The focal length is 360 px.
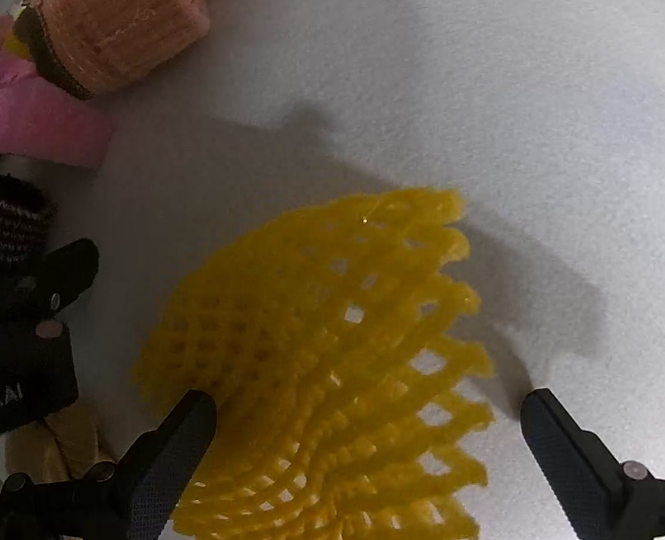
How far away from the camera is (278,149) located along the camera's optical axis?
115 millimetres

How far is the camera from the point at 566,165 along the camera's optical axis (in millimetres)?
102

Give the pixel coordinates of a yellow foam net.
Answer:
[335,389]

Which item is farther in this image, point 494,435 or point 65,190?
point 65,190

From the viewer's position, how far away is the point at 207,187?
118 millimetres

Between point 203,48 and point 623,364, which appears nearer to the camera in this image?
point 623,364

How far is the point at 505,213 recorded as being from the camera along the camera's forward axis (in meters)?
0.106

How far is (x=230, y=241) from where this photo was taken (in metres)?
0.117

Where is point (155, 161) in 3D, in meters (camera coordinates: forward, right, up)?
(0.121, -0.067, 0.041)

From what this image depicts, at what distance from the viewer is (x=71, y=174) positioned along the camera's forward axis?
0.128m

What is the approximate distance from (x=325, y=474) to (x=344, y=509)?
0.013 meters

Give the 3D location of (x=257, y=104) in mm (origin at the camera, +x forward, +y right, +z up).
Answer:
(116, -27, 58)

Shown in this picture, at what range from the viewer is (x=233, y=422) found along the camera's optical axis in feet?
0.355

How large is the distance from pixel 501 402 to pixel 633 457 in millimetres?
76

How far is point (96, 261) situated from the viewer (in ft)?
0.406

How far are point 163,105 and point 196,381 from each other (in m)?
0.104

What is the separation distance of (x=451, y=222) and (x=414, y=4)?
88 mm
